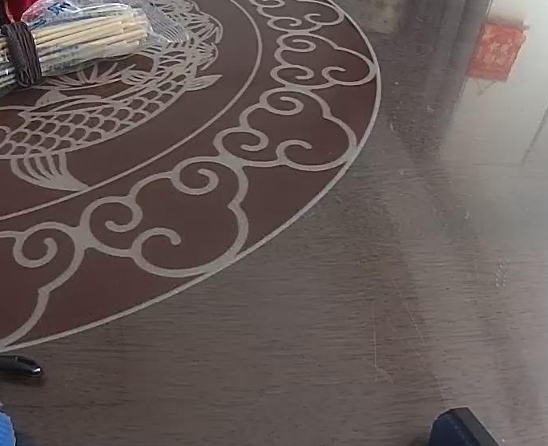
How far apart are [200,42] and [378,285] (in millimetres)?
150

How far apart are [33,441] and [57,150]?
0.108 meters

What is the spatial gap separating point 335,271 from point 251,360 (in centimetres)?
3.8

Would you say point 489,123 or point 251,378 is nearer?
point 251,378

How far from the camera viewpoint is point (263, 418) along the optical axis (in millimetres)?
114

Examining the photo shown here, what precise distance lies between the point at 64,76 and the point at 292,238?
133mm

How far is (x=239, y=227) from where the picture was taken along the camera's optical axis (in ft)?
0.500

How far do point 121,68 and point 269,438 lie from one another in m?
0.171

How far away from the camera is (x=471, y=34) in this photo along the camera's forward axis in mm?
268

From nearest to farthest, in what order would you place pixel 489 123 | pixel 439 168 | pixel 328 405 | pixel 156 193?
pixel 328 405
pixel 156 193
pixel 439 168
pixel 489 123

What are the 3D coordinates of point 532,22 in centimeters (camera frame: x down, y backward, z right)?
(-14.8, -30.5, 19.0)

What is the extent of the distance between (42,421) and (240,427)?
5.0 cm

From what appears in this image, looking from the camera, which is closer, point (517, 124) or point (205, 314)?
point (205, 314)

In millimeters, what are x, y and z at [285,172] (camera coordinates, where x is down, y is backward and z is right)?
(-18, -170, 4)

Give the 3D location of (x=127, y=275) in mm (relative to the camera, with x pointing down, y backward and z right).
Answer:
(15, -137, -42)

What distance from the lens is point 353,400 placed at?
0.389ft

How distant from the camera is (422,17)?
0.275m

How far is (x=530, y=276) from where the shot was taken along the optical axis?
151 millimetres

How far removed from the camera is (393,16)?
269 millimetres

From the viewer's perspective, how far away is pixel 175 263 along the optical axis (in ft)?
0.464

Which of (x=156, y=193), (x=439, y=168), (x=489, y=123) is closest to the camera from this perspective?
(x=156, y=193)

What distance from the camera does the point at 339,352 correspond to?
127 millimetres

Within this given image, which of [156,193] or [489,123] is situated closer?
[156,193]
